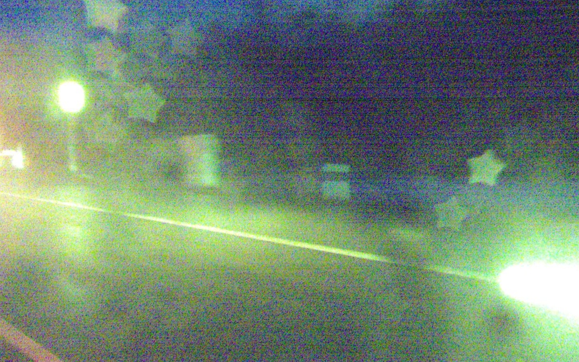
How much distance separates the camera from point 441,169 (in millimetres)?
15402

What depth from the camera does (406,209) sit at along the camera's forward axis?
10.9 metres

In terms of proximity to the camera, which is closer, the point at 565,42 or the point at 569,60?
the point at 569,60

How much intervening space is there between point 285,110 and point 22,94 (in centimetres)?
2593

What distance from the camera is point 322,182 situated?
17.2 m

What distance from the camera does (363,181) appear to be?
16271mm

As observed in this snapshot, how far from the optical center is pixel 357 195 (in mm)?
14771

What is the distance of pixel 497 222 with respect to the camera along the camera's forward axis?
898 centimetres

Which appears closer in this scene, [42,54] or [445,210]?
[445,210]

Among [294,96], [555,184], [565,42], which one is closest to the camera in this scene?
[555,184]

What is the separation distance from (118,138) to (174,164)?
7.27m

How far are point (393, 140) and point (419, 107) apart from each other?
2.16m

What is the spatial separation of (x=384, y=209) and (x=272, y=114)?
12.0 meters

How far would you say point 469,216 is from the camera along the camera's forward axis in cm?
973

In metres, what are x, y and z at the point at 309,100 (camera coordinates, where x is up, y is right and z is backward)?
(3.61, 0.93, -21.60)

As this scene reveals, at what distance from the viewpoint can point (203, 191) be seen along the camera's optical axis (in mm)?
16961

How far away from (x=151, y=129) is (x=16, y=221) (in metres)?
19.6

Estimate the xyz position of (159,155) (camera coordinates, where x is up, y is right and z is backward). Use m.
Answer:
(1.45, -7.35, -27.64)

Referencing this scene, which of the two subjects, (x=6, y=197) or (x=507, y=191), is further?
(x=6, y=197)

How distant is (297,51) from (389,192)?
51.5 feet

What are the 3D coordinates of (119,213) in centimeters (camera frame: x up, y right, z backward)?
(-69, -378, -1103)

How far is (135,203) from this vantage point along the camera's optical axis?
43.0 ft

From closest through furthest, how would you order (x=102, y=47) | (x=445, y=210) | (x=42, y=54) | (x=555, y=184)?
(x=445, y=210) → (x=555, y=184) → (x=42, y=54) → (x=102, y=47)
